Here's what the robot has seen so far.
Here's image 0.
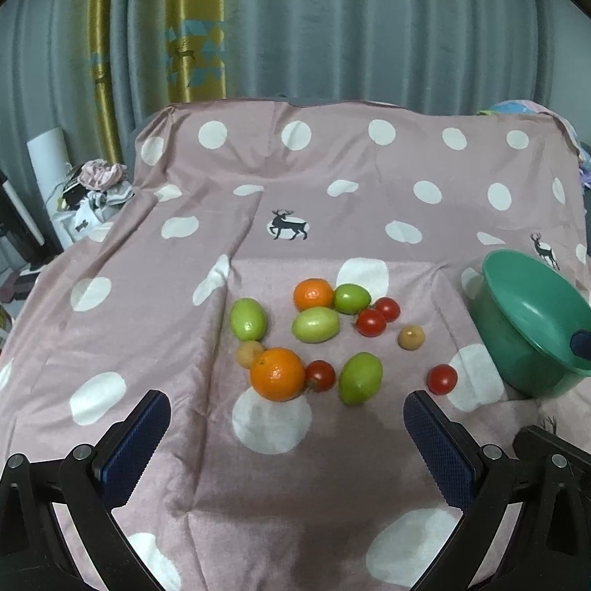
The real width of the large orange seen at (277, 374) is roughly 4.6 centimeters.
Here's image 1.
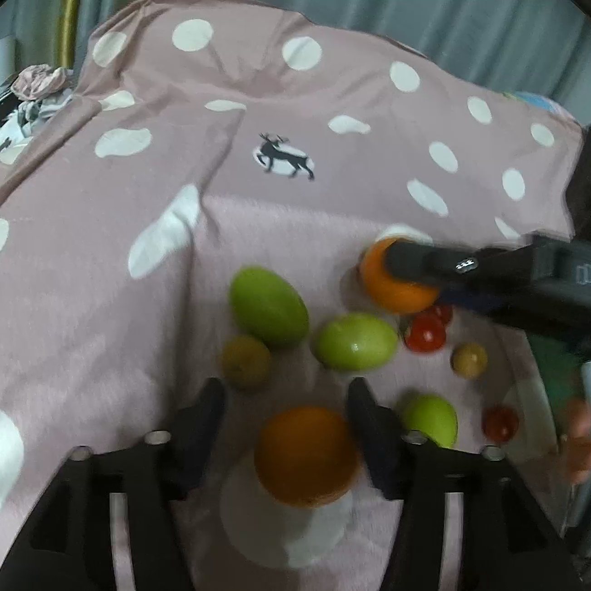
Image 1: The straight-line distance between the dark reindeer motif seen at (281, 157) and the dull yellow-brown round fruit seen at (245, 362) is 24.3 centimeters.
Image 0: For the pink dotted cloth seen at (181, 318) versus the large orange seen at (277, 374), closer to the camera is the large orange.
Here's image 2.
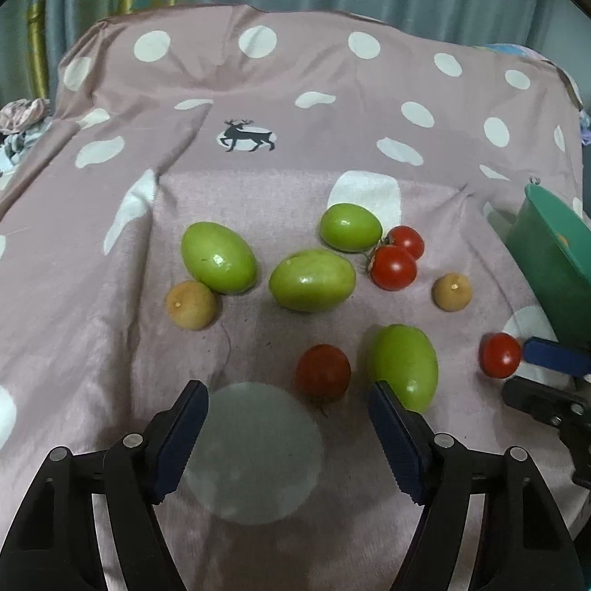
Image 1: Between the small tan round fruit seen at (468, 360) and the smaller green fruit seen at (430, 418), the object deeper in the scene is the small tan round fruit.
